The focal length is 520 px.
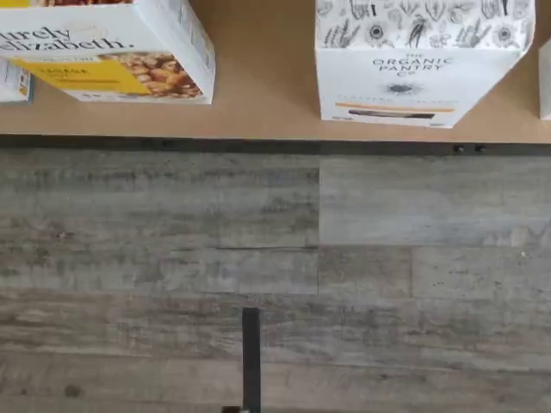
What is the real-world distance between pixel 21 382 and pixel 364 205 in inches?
16.72

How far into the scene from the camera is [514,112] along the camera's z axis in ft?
1.55

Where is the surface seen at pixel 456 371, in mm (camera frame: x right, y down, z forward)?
(177, 158, 532)

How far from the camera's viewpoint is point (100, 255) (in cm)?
57.6

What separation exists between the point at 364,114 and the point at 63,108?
292 mm

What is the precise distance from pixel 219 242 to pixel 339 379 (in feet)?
0.63

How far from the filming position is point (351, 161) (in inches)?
21.90

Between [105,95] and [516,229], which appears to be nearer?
[105,95]

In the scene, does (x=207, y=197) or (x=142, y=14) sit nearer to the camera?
(x=142, y=14)

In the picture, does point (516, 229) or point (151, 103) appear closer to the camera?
point (151, 103)

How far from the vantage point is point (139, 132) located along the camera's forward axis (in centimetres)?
50.4

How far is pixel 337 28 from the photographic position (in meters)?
0.30

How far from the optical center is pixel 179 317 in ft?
1.85

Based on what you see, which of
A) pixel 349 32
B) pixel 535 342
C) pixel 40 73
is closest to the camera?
pixel 349 32

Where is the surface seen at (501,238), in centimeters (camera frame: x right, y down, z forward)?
(22.4, 2.3, 53.5)

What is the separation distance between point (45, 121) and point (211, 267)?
0.22m

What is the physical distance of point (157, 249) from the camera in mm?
570

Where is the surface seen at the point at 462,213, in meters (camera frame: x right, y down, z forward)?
(0.187, -0.002, 0.541)

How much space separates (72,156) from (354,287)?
0.34m

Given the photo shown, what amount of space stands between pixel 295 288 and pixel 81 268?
23.9cm

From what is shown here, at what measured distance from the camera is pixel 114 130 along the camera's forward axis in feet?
1.66

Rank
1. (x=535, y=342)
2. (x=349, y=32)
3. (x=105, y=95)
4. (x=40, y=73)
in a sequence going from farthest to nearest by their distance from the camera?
(x=535, y=342), (x=105, y=95), (x=40, y=73), (x=349, y=32)

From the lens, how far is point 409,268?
1.779ft
